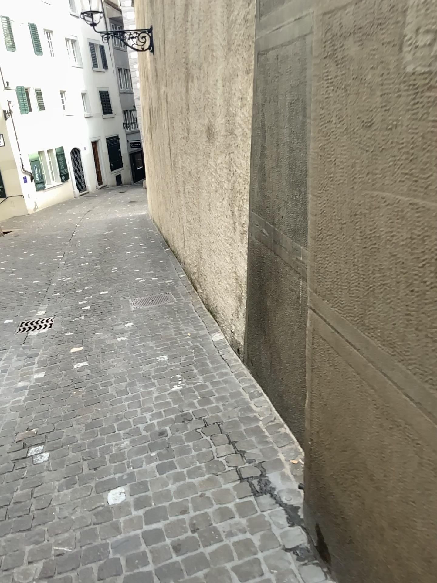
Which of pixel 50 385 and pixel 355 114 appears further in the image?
pixel 50 385

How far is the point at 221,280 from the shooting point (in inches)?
153

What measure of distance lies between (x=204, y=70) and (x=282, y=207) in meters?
2.21

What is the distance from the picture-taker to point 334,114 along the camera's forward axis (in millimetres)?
1251

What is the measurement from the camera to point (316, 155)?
1.38 metres

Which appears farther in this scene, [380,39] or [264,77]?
[264,77]

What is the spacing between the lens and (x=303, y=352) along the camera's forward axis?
7.31 ft

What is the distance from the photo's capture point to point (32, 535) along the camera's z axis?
2.10 m

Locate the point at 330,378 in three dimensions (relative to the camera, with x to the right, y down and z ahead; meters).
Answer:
(0.35, 0.29, 1.51)

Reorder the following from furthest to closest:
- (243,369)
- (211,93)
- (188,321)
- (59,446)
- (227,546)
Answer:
1. (188,321)
2. (211,93)
3. (243,369)
4. (59,446)
5. (227,546)

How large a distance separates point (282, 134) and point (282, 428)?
4.99ft

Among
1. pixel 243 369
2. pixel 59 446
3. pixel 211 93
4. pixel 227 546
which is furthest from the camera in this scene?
pixel 211 93

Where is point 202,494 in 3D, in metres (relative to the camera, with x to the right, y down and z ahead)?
(-0.07, 0.95, 2.21)

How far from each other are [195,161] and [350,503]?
3.74m

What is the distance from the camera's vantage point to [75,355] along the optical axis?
4.18m

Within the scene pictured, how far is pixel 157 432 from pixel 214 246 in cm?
175

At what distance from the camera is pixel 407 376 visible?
41.7 inches

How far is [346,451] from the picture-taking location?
1.46 m

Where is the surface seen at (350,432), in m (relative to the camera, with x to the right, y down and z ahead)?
(0.39, 0.43, 1.41)

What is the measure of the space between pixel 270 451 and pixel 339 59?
73.8 inches

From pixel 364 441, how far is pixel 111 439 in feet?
5.93

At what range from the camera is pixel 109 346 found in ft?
14.0

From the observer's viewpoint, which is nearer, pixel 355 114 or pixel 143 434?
pixel 355 114
